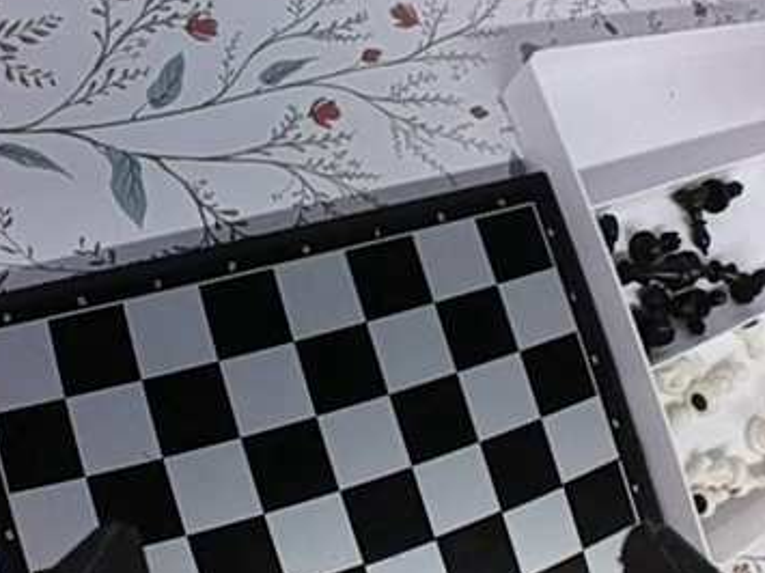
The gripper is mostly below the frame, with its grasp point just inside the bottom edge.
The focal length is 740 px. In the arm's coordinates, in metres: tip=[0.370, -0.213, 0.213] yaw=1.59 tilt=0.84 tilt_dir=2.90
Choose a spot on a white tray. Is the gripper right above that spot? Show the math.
White tray: pixel (634, 119)
Where the gripper would land: (248, 499)
Gap right in the image ~ 0.206 m
Gap up in the image ~ 0.195 m
Image right, in the arm's axes = (cos(yaw), sin(yaw)) = (cos(1.59), sin(1.59)) = (-0.019, 1.000)
Image up, in the arm's axes = (-sin(yaw), cos(yaw)) = (-1.000, -0.019)
Move = gap right * image right + gap up * image up = 0.206 * (-0.019, 1.000) + 0.195 * (-1.000, -0.019) = (-0.199, 0.202) m
New position = tip + move = (0.370, -0.213) + (-0.199, 0.202) = (0.171, -0.011) m
Distance to move = sqrt((-0.199)**2 + 0.202**2) = 0.284 m
Lined up (within 0.02 m)? 0.284 >= 0.02, so no
